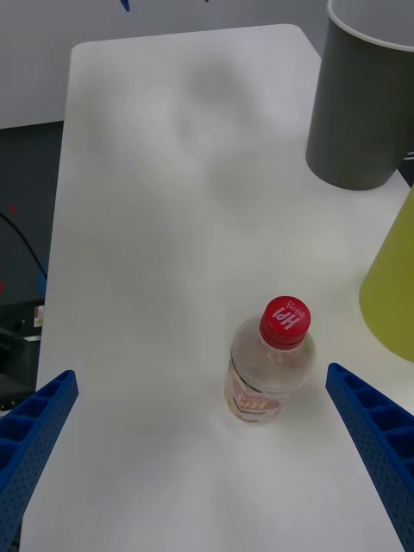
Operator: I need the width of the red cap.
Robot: Looks like 0.029m.
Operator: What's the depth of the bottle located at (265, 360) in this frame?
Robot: 0.244m, roughly.
